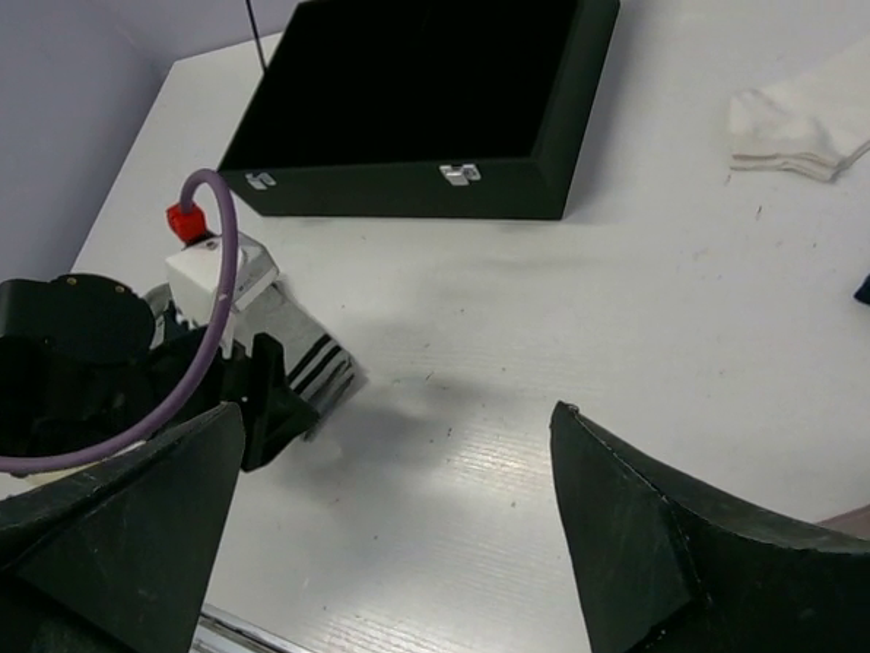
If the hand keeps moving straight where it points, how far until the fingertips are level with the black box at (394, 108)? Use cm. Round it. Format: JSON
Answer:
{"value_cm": 42}
